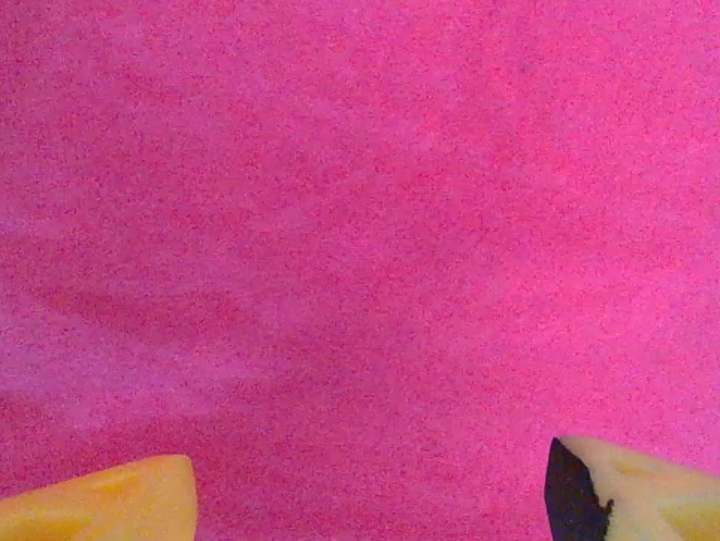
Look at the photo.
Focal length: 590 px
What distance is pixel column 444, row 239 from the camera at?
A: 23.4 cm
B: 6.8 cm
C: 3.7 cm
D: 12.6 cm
D
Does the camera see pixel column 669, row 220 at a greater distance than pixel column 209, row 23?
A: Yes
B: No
A
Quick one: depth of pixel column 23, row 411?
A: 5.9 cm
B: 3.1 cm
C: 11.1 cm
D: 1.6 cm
C
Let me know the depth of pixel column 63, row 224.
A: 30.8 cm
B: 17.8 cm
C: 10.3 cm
C
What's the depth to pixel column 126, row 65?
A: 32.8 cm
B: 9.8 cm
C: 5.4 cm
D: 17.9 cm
B
